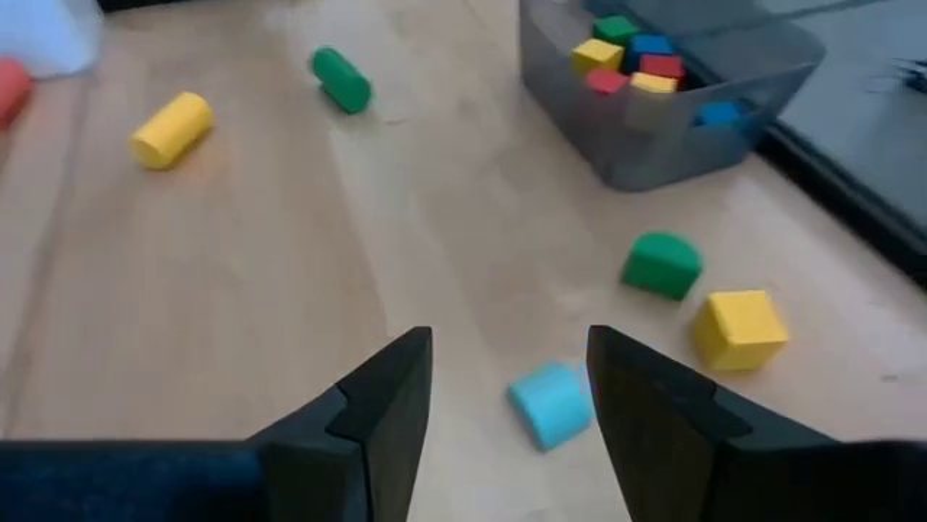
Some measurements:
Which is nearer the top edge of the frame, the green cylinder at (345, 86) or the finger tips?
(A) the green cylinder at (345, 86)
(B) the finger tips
A
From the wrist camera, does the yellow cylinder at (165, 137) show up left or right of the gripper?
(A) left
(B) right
A
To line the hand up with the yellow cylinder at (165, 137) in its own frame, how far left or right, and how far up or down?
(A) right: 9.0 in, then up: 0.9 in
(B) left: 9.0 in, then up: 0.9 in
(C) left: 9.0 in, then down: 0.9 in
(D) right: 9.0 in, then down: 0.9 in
B
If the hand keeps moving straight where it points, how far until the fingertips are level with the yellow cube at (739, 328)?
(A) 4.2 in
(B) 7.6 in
A
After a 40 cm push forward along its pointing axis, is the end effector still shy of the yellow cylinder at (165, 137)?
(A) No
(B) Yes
A
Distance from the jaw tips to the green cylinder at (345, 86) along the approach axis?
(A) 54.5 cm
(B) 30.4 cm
B
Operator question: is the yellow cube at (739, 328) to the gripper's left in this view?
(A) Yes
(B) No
B
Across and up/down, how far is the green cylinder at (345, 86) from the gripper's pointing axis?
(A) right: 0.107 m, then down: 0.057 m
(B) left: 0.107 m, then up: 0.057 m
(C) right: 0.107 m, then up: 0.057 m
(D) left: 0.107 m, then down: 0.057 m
B
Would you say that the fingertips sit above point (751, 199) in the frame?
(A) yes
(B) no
B
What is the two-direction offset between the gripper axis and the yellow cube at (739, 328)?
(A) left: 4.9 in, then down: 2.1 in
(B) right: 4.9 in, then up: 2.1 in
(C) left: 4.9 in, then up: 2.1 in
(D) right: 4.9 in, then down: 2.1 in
D
